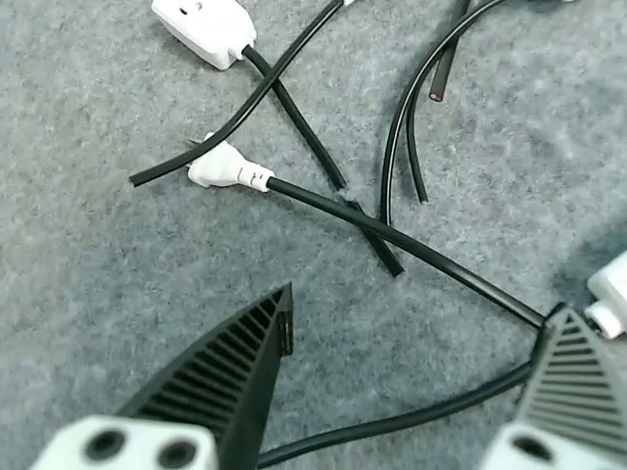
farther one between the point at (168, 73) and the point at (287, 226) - The point at (168, 73)
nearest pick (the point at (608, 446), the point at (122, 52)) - The point at (608, 446)
